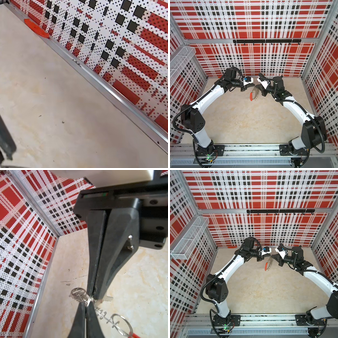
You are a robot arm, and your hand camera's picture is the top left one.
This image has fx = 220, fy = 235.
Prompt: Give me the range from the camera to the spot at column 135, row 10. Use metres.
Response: ~0.522 metres

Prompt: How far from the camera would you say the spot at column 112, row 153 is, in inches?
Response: ~18.6 inches

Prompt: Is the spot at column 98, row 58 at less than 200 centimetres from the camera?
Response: Yes

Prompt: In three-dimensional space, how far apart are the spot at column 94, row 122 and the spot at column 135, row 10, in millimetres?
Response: ~235 millimetres

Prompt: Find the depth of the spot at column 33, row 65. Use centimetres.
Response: ~56.7 centimetres

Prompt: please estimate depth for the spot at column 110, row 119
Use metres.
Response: ~0.526 metres

